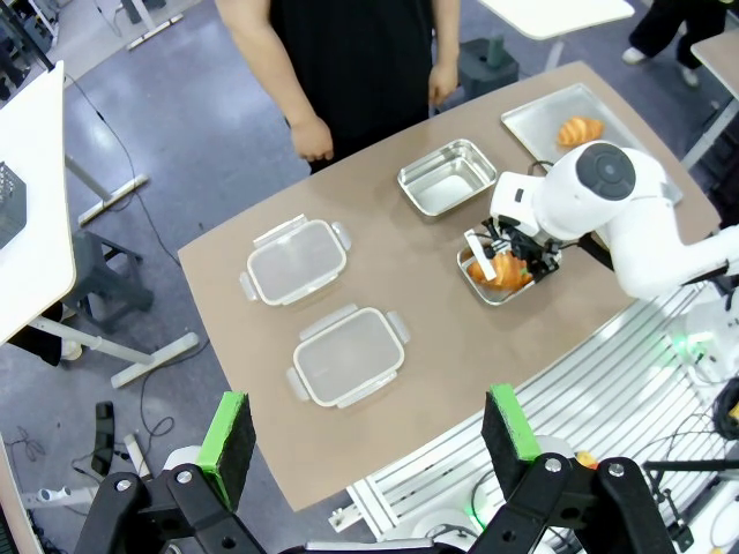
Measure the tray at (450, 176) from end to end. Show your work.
True size ≈ 18.5 cm
Edge pixels: (409, 199), (485, 157)
Size in the image = sqrt((485 - 409)^2 + (199 - 157)^2) = 87 px
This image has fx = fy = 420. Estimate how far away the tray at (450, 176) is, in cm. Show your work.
Depth = focal length * true size / size in the image = 420 * 18.5 / 87 = 89.3 cm
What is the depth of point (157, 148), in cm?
212.6
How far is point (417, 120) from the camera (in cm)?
103.3
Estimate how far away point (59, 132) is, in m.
1.077
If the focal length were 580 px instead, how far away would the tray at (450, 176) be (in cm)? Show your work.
Depth = focal length * true size / size in the image = 580 * 18.5 / 87 = 123.3 cm
